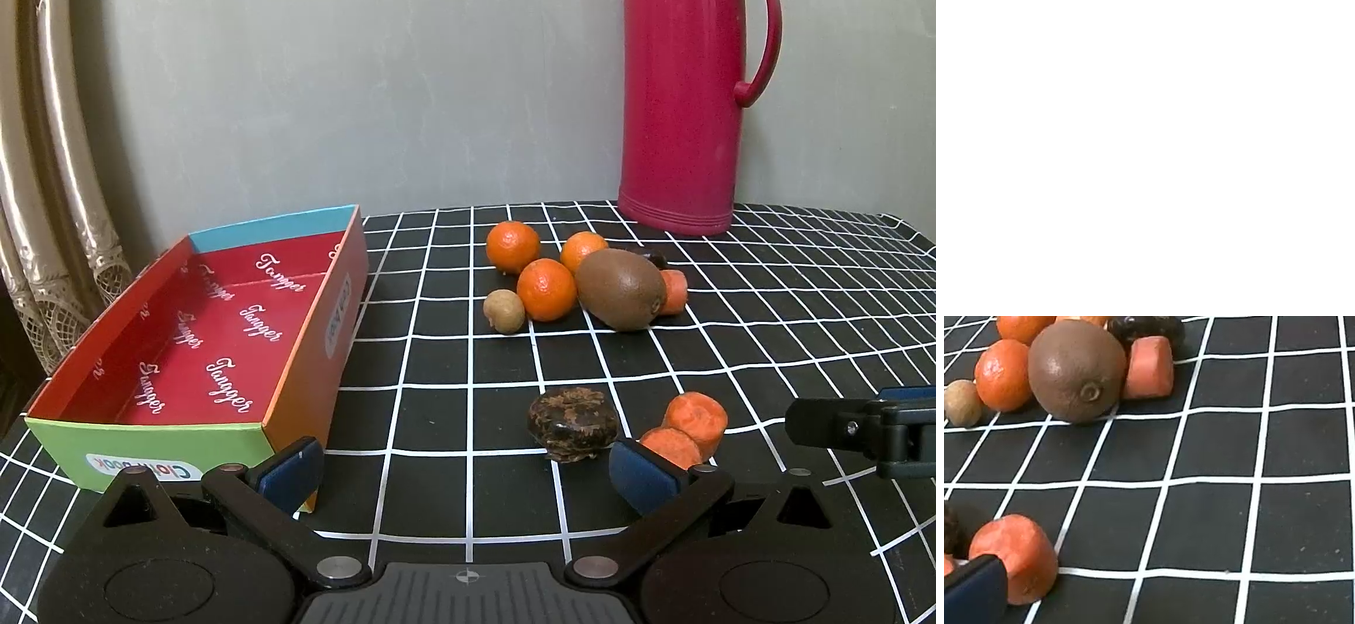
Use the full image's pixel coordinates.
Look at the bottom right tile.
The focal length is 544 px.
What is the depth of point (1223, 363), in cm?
29.3
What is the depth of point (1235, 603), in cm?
17.9
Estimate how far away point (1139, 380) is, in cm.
26.5
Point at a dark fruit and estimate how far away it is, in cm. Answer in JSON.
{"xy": [1146, 325], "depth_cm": 28.1}
